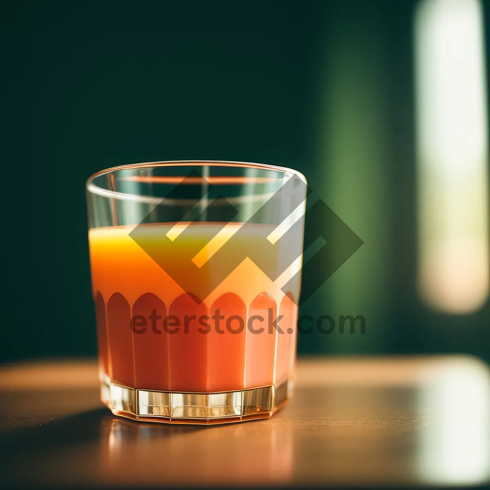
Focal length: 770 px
Along the viewing direction, how far away is the glass tumbler at (196, 288)? A rough figure will do. Spell it out.
eleven inches
Along the viewing direction, how far away is the faceted glass base at (194, 403)? A rough figure will do. Spell it out.
eleven inches
Along the viewing direction, how far away is the glass rim at (181, 163)? A rough figure will do. Spell it out.
eleven inches
Along the viewing direction, how far away is the orange liquid at (188, 344)? A rough figure will do. Spell it out.
eleven inches
Along the viewing direction, how far away is the surface at (279, 204)? A rough figure will do. Spell it out.
twelve inches
